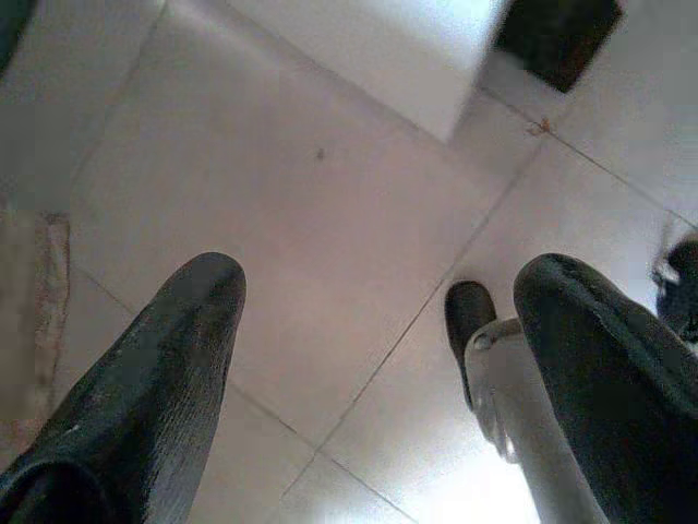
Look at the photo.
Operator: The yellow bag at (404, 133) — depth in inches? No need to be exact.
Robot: Yellow bag not found
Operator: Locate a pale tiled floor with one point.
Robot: (328, 218)
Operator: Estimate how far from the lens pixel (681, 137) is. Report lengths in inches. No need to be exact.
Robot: Approx. 22 inches
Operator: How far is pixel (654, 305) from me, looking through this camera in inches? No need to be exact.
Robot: Approx. 23 inches
